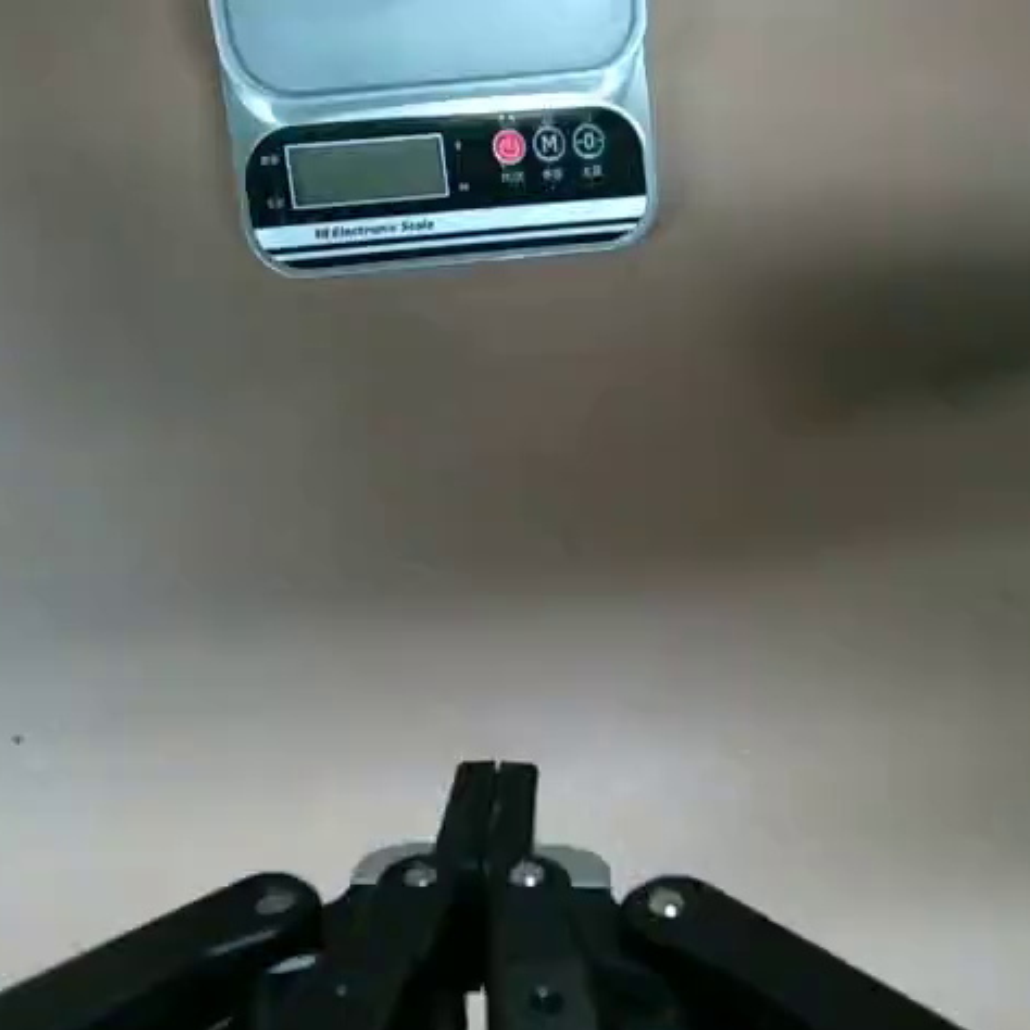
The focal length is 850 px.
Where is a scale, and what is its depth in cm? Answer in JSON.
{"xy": [413, 131], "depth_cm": 29.3}
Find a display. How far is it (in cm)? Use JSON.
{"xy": [383, 168], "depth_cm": 29.3}
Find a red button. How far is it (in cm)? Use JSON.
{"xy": [509, 146], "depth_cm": 29.7}
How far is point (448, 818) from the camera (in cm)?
12.9
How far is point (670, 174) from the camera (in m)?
0.33
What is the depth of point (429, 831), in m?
0.34
